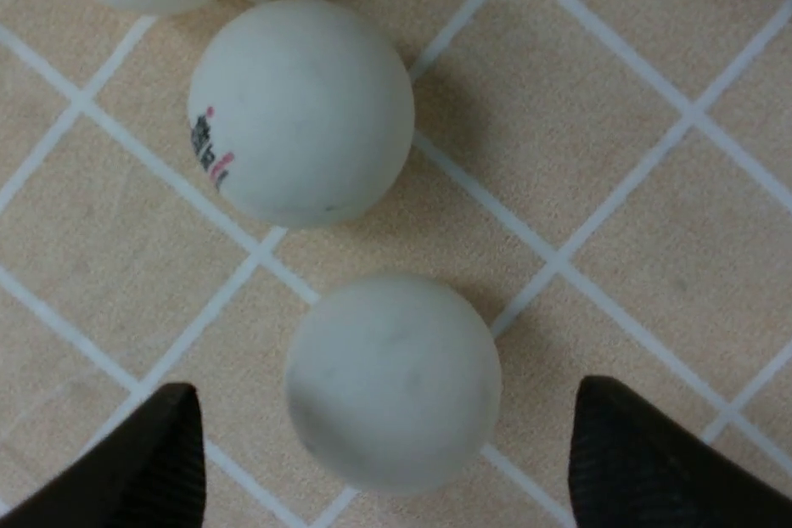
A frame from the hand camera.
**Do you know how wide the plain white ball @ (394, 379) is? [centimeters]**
3.9 cm

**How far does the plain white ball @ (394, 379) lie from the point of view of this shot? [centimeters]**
12.8 cm

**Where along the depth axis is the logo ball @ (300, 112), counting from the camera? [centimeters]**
11.9 cm

